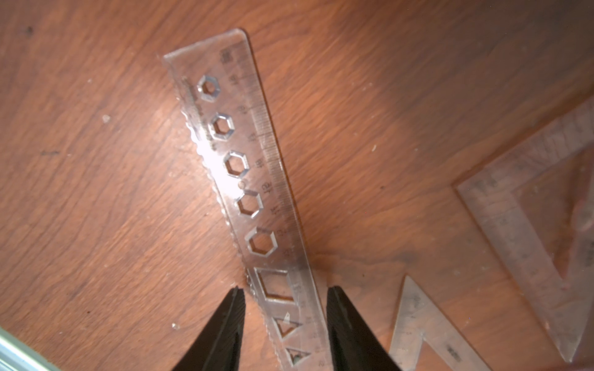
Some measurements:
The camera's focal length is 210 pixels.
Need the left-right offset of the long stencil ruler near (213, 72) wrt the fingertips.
It comes to 2.9 centimetres to the left.
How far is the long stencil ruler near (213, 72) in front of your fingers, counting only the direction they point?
Approximately 2.2 centimetres.
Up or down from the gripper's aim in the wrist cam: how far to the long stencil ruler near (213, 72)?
Should be 8.8 centimetres up.
